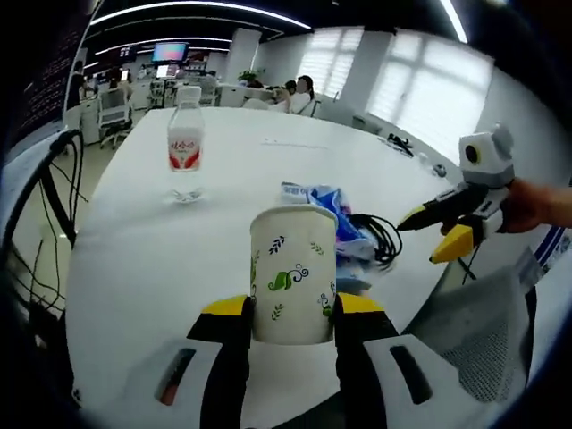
Depth of the surface at 389,78 from the viewer? I need it in cm.
212.3cm.
Find the depth of the white table at pixel 161,259. I need it in cm.
18.8cm.
Is the surface at 231,89 more than 170cm from where the picture was taken?
Yes.
closest to cam between the surface at 129,210 and the white paper cup at pixel 293,275?
The white paper cup at pixel 293,275.
Depth reading at the surface at 346,153? I need it in cm.
71.4cm.
